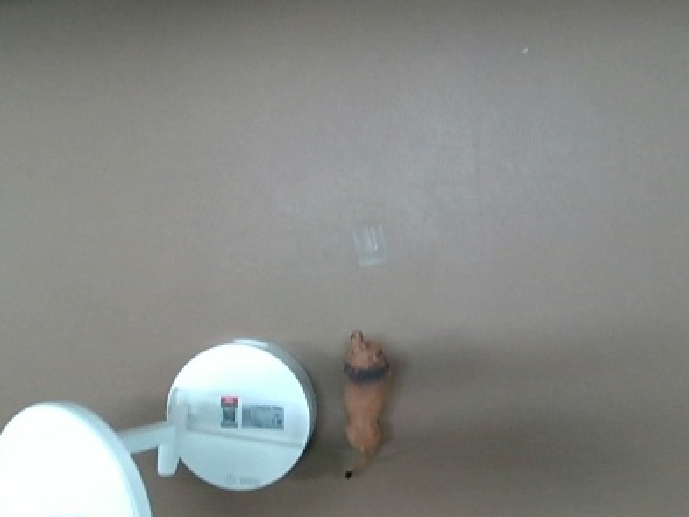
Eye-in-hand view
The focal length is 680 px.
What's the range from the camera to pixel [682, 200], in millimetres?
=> 524
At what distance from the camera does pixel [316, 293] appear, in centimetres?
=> 55.8
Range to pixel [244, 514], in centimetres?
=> 56.8
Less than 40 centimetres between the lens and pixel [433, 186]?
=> no
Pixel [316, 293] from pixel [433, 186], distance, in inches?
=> 5.0
